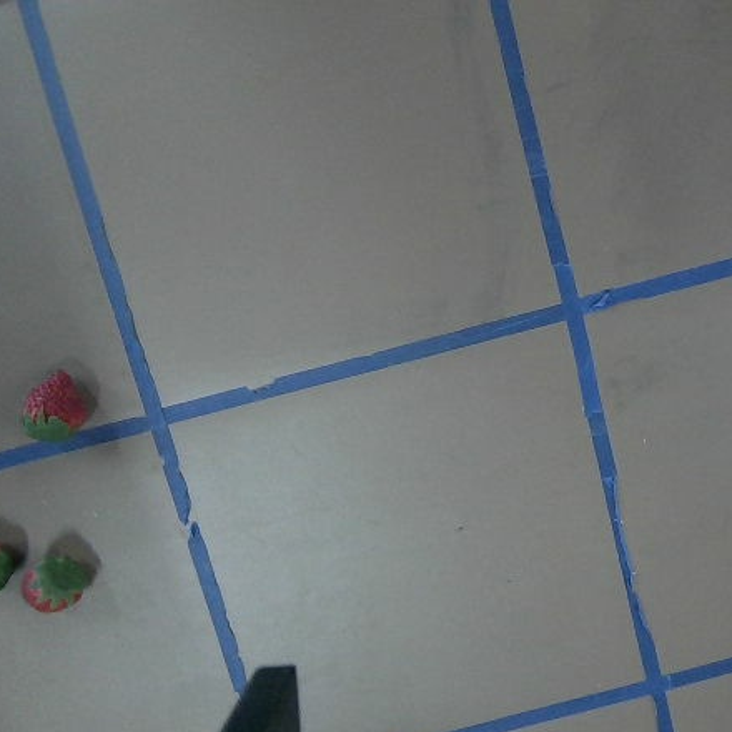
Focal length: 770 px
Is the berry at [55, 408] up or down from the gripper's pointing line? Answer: up
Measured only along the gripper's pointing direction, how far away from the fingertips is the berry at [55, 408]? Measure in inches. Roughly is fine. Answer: 10
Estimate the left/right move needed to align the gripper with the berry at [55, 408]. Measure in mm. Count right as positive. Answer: -234
